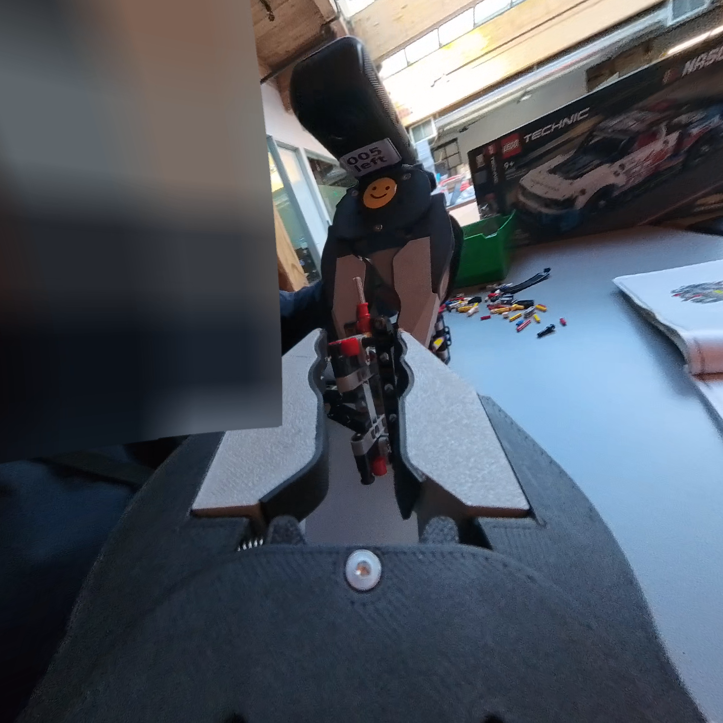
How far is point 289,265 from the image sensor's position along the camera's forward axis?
115.0 cm

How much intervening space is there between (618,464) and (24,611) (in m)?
0.383

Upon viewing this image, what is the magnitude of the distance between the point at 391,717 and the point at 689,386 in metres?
0.335

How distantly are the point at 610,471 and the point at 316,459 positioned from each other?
23.2 cm

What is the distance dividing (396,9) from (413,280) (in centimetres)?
594.1

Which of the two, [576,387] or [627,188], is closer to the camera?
[576,387]

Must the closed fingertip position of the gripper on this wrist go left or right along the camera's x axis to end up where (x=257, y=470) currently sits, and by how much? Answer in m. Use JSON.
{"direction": "left", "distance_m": 0.024}

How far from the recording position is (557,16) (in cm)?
491.3

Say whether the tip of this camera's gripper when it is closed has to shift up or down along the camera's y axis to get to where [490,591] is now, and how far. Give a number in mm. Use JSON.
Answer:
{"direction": "down", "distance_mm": 50}

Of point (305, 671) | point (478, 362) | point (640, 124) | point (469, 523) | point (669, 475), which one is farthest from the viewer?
point (640, 124)

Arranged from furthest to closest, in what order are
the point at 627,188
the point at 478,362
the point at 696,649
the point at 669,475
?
the point at 627,188 → the point at 478,362 → the point at 669,475 → the point at 696,649

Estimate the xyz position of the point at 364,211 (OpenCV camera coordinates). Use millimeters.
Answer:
(2, -108, 219)

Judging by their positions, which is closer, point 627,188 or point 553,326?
point 553,326

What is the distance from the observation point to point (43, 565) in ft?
0.594

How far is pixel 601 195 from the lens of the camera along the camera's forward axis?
63.6 centimetres

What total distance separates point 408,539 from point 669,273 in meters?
0.483

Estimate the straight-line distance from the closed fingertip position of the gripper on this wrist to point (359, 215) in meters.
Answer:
0.114

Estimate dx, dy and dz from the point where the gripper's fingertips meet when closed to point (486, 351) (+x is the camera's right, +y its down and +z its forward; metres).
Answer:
(0.168, 0.001, 0.252)

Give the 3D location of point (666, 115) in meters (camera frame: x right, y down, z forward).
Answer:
(0.528, -0.426, 0.525)

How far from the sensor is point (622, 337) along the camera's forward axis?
12.99 inches

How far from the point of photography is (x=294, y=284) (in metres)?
1.146

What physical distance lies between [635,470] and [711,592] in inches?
2.87

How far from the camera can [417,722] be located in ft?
0.119

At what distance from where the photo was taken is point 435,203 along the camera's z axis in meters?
0.200

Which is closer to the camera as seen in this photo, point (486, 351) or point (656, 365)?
point (656, 365)

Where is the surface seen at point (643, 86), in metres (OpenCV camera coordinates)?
(0.488, -0.476, 0.525)

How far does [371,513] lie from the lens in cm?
24.7
